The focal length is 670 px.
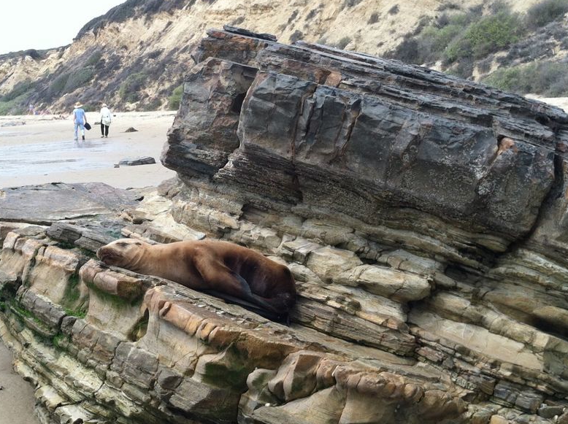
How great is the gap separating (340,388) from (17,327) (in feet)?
12.0

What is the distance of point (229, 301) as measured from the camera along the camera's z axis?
5.68 meters

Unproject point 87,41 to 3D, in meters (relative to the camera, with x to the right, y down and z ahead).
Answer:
(-18.30, -15.96, 60.91)

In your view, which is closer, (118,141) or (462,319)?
(462,319)

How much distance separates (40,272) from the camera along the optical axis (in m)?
6.26

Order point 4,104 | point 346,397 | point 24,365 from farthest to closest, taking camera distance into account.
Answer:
point 4,104 → point 24,365 → point 346,397

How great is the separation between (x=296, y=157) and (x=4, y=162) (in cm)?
1873

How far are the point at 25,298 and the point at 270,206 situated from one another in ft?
8.11

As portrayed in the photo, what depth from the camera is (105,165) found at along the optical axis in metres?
18.5

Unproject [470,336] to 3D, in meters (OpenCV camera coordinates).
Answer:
(1.35, 0.90, 5.10)

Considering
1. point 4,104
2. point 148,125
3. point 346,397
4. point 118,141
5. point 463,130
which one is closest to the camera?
point 346,397

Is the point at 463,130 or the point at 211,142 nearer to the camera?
the point at 463,130

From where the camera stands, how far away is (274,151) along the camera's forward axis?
19.5ft

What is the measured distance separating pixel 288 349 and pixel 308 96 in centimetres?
221

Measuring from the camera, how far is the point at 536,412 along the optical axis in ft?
15.5

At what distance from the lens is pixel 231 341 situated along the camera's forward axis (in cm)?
474

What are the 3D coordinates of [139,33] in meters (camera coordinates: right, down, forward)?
(-11.98, -14.75, 54.28)

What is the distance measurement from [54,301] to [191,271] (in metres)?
1.30

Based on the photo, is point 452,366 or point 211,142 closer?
point 452,366

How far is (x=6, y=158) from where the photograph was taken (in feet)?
76.3

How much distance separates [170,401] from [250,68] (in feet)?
11.4

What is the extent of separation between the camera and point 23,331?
643 centimetres

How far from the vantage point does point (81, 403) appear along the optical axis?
5.45 m
